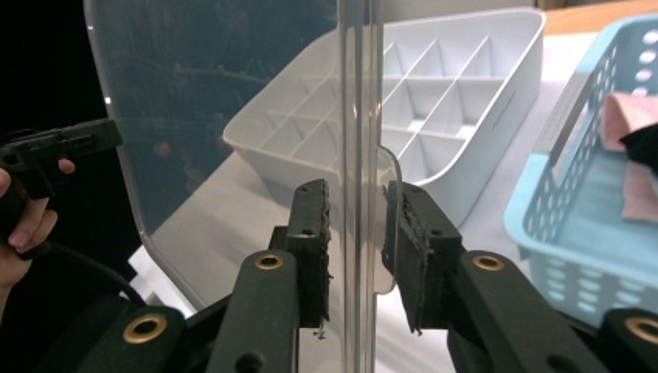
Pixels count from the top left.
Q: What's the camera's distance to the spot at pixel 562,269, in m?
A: Its depth is about 0.173 meters.
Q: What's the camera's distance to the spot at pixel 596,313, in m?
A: Its depth is about 0.189 meters.
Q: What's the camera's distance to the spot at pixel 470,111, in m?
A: Its depth is about 0.348 meters.
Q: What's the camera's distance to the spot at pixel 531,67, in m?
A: Its depth is about 0.296 meters.
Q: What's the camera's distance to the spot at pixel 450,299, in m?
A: Its depth is about 0.075 meters.
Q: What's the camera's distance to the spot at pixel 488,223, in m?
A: Its depth is about 0.276 meters.
